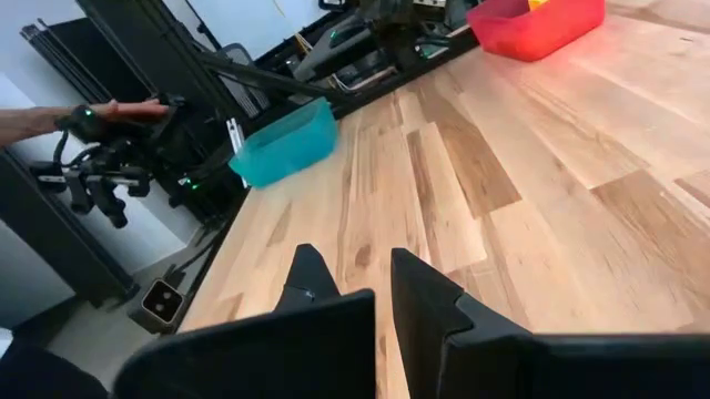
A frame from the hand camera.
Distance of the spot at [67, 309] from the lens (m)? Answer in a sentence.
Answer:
The camera is separated from the spot at [67, 309] by 3.37 m.
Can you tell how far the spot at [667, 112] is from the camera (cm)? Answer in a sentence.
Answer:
The estimated depth of the spot at [667, 112] from the camera is 29 cm.
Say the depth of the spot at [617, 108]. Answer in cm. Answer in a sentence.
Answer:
From the viewpoint of this photo, the spot at [617, 108] is 33 cm away.
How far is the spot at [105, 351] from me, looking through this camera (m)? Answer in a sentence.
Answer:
The estimated depth of the spot at [105, 351] from the camera is 2.32 m.
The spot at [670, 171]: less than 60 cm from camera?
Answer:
Yep.
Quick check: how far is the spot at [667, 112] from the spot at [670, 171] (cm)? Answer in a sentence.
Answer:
Going straight from the spot at [667, 112] to the spot at [670, 171] covers 8 cm.
